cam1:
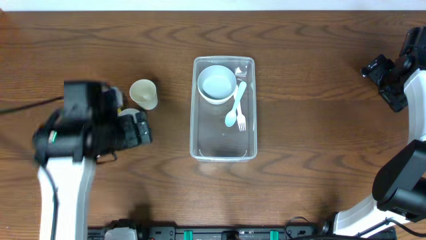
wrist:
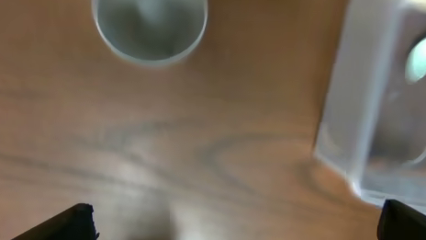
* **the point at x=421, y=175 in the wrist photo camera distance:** 35cm
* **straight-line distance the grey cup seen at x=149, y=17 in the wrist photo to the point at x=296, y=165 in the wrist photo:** 22cm
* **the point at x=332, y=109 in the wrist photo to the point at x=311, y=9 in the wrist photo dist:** 11cm
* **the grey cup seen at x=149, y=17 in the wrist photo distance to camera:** 28cm
